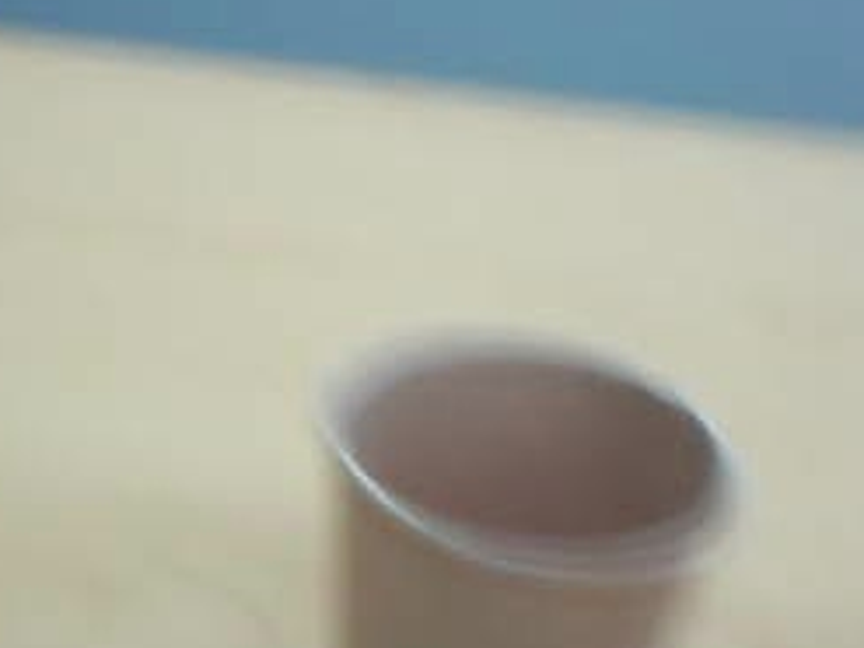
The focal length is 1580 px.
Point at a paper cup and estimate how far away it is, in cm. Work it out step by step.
Location: (522, 625)
Opposite edges: (341, 639), (666, 639)
Size in the image = 666 - 341 = 325 px
Actual size ≈ 5.8 cm
Depth = focal length · actual size / size in the image = 1580 · 5.8 / 325 = 28.2 cm
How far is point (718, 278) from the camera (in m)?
0.586
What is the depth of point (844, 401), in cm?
51.4
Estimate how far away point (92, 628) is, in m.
0.372
